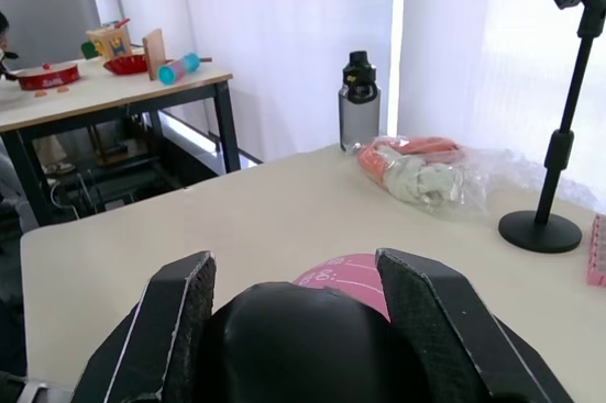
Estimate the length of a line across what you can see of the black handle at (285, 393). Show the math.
Actual size: about 3.8 cm
Edge pixels: (200, 393), (427, 393)
Size in pixels = 427 - 200 = 227 px
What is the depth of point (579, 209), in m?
0.650
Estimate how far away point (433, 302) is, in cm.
6.9
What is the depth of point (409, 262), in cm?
8.1
